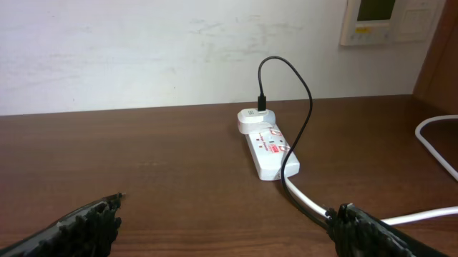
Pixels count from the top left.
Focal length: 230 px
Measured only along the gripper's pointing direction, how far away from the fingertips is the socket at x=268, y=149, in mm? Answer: 265 millimetres more.
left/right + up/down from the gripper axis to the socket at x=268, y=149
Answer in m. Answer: The gripper should go 0.067 metres right and 0.122 metres down.
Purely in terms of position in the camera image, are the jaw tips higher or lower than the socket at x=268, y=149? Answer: The jaw tips are lower in the camera image.
